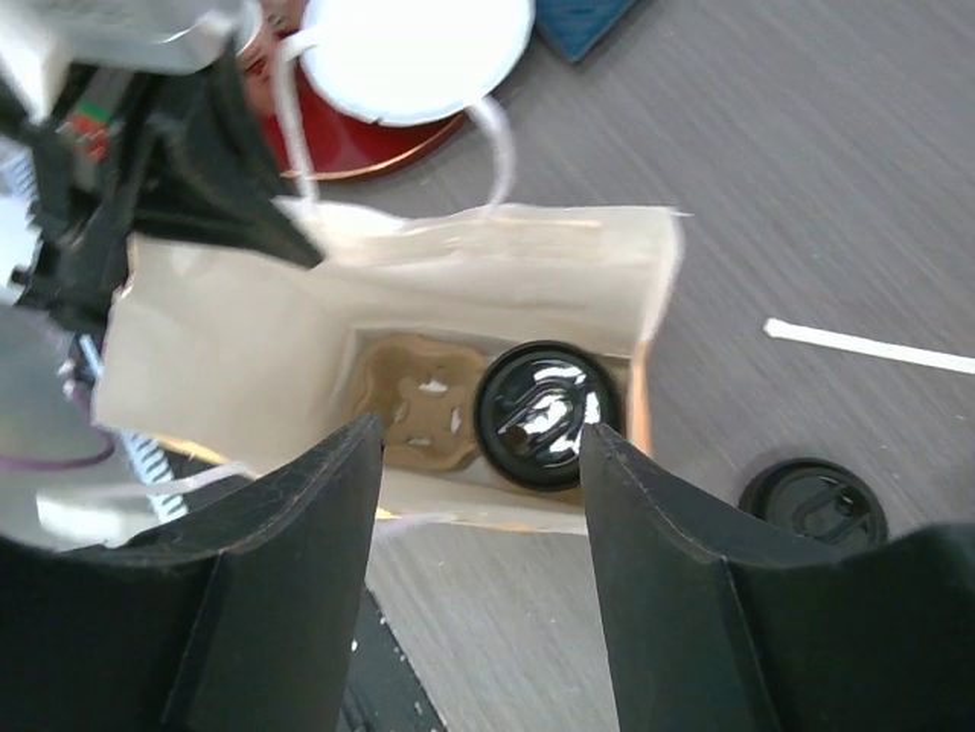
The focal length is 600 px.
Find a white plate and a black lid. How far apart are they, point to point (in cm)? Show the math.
White plate: at (393, 61), depth ≈ 53.6 cm
Black lid: at (814, 499), depth ≈ 38.5 cm
Gap in the image plane ≈ 46.8 cm
Depth gap = 53.6 - 38.5 = 15.1 cm
Total distance = √(gap in the image plane² + depth gap²) = √(46.8² + 15.1²) = 49.2 cm
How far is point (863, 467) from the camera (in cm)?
42.7
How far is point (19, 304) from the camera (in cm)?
40.2
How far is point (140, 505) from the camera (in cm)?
50.4
